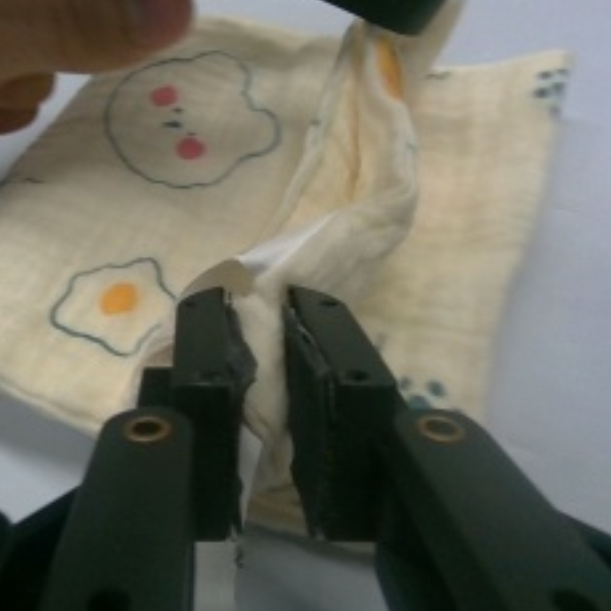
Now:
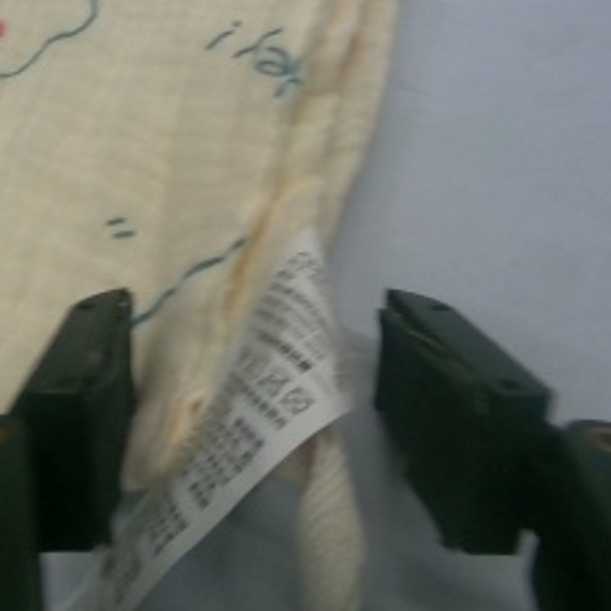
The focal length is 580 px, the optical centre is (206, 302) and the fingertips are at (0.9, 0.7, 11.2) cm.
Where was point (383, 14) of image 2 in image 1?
[540, 134]
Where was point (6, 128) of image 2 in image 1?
[203, 225]
